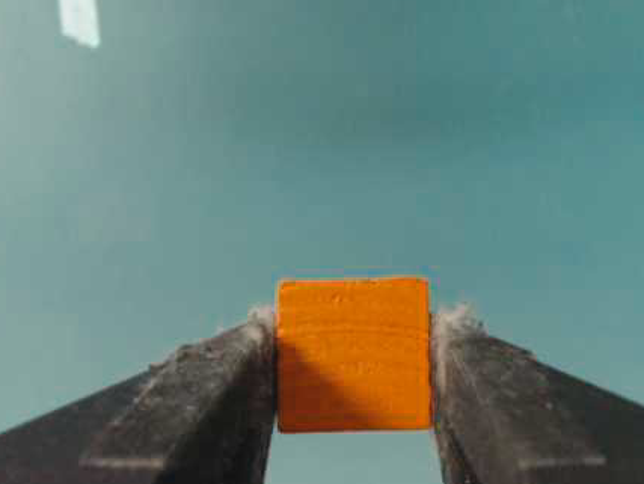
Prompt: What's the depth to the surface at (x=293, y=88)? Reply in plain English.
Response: Its depth is about 330 millimeters.

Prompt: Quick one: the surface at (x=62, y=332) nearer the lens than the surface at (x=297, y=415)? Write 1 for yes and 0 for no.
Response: 0

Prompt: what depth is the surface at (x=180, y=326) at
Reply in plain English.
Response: I'd say 321 millimeters.

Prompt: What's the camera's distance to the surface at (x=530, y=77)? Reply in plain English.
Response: It's about 327 millimeters away.

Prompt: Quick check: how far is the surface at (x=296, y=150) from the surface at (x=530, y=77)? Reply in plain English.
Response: Just about 81 millimeters.

